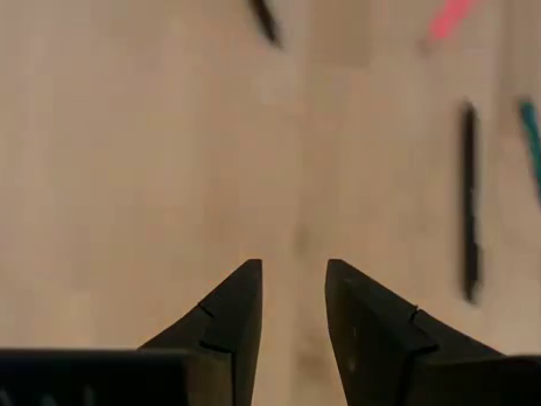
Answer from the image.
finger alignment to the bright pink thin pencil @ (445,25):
right by 12.1 centimeters / up by 9.1 centimeters
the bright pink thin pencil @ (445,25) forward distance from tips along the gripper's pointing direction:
20.1 centimeters
